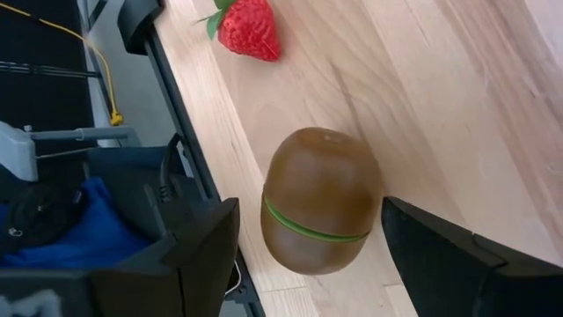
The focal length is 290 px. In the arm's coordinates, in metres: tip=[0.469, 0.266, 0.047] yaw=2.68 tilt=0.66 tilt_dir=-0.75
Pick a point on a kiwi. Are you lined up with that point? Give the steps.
Kiwi: at (321, 199)
Going straight down, the gripper lands at: (309, 208)
Gap right in the picture ≈ 0.004 m
Gap up in the picture ≈ 0.003 m
Picture right, in the arm's axes = (cos(yaw), sin(yaw)) = (cos(2.68), sin(2.68)) = (-0.895, 0.445)
Picture up, in the arm's axes = (-sin(yaw), cos(yaw)) = (-0.445, -0.895)
Move = gap right × picture right + gap up × picture up = 0.004 × (-0.895, 0.445) + 0.003 × (-0.445, -0.895) = (-0.005, -0.001) m
Goal = tip + move = (0.469, 0.266) + (-0.005, -0.001) = (0.464, 0.265) m
Length of the move = √((-0.005)² + (-0.001)²) = 0.005 m
Lined up (within 0.02 m)? 0.005 < 0.02, so yes
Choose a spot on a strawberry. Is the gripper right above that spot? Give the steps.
Strawberry: at (249, 26)
Going straight down, the gripper lands at: (309, 208)
Gap right in the picture ≈ -0.048 m
Gap up in the picture ≈ 0.077 m
Picture right, in the arm's axes = (cos(yaw), sin(yaw)) = (cos(2.68), sin(2.68)) = (-0.895, 0.445)
Picture up, in the arm's axes = (-sin(yaw), cos(yaw)) = (-0.445, -0.895)
Move = gap right × picture right + gap up × picture up = -0.048 × (-0.895, 0.445) + 0.077 × (-0.445, -0.895) = (0.009, -0.090) m
Goal = tip + move = (0.469, 0.266) + (0.009, -0.090) = (0.478, 0.176) m
Length of the move = √(0.009² + (-0.090)²) = 0.090 m
Lined up (within 0.02 m)? 0.090 ≥ 0.02, so no
